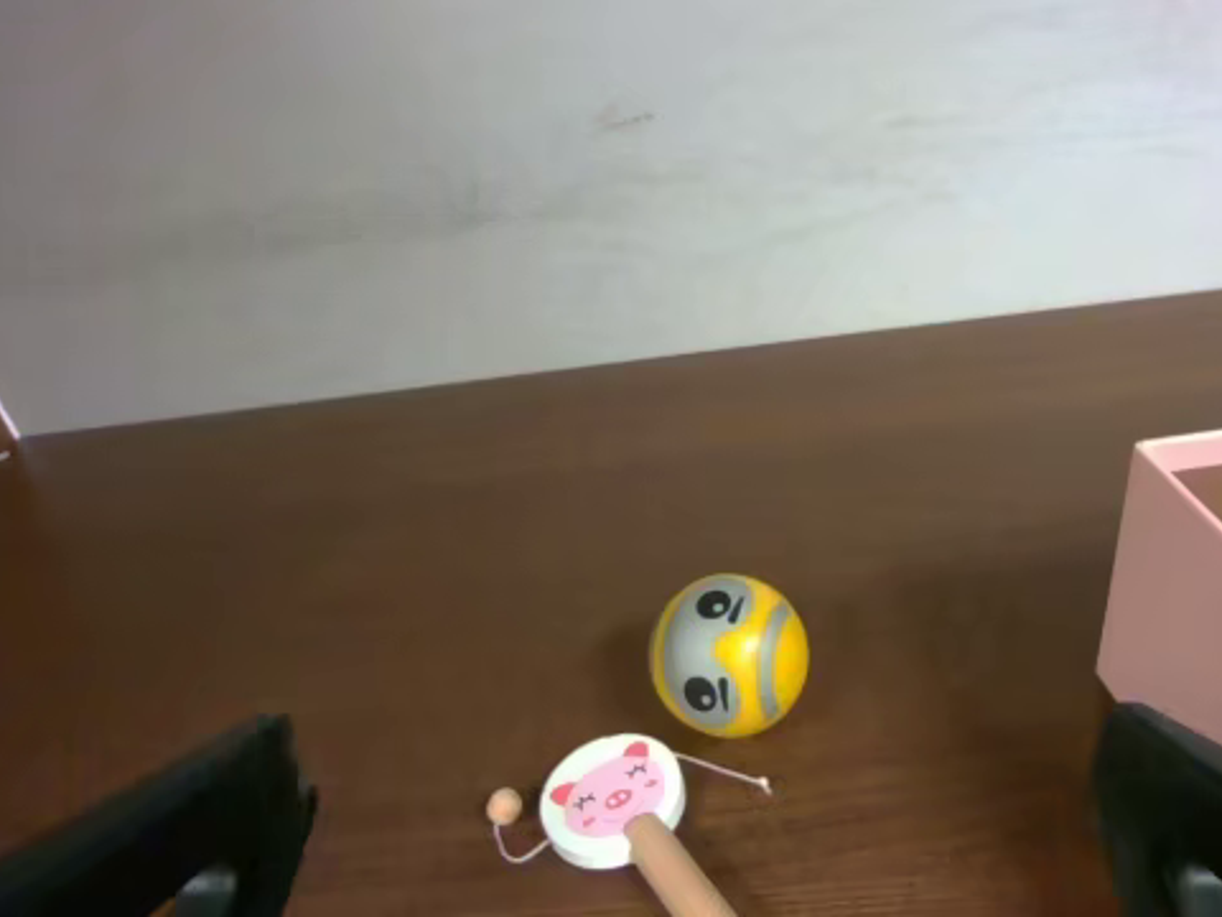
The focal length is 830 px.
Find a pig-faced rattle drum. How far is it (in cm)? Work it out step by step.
Location: (612, 798)
Endpoints: (606, 868), (649, 737)
Apparent size = √((649 - 606)² + (868 - 737)²) = 138 px
Real size ≈ 4.7 cm
Depth = focal length · real size / apparent size = 830 · 4.7 / 138 = 28.3 cm
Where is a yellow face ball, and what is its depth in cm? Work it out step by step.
Location: (731, 635)
Endpoints: (654, 630), (804, 680)
Apparent size = √((804 - 654)² + (680 - 630)²) = 158 px
Real size ≈ 5.6 cm
Depth = focal length · real size / apparent size = 830 · 5.6 / 158 = 29.4 cm
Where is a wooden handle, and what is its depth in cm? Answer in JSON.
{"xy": [668, 867], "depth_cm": 25.5}
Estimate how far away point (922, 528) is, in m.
0.409
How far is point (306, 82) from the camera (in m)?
0.543
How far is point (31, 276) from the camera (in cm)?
60.3
